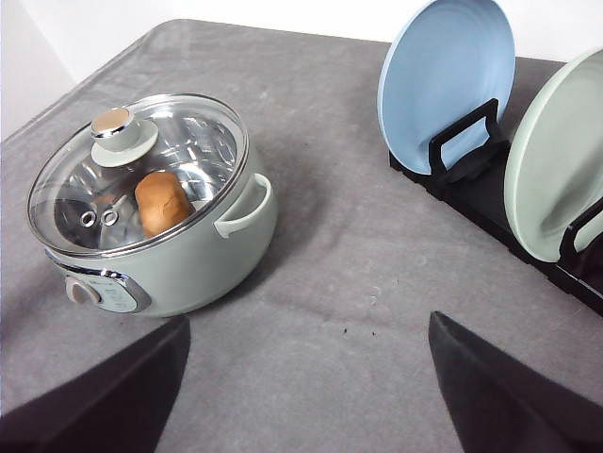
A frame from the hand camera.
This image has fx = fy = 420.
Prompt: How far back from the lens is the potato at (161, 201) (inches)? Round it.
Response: 19 in

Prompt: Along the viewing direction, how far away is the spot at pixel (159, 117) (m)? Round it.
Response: 0.52 m

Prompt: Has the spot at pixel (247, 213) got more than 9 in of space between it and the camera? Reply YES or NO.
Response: YES

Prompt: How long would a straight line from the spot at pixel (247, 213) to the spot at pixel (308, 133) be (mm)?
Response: 269 mm

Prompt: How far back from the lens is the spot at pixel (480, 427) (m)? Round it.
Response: 0.10 m

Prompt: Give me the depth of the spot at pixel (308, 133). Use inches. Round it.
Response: 26 in

